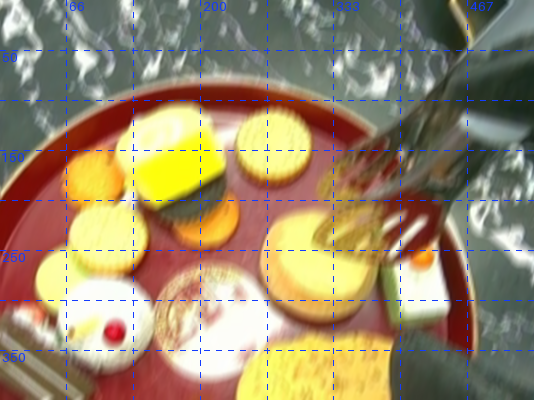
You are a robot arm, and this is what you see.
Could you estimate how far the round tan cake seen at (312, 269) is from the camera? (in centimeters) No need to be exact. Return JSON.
{"value_cm": 39}

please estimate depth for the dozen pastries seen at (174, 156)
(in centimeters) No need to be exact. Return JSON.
{"value_cm": 40}

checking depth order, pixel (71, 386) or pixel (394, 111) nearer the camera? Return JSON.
{"value": "pixel (71, 386)"}

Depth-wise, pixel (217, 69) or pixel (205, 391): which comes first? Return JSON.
{"value": "pixel (205, 391)"}

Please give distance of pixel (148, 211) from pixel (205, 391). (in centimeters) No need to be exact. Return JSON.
{"value_cm": 12}

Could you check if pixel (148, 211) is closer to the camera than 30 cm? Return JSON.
{"value": false}

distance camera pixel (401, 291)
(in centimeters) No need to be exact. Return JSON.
{"value_cm": 39}

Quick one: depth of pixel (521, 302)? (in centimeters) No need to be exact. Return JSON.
{"value_cm": 43}

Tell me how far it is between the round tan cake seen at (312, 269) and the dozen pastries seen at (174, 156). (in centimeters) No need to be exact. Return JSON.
{"value_cm": 10}

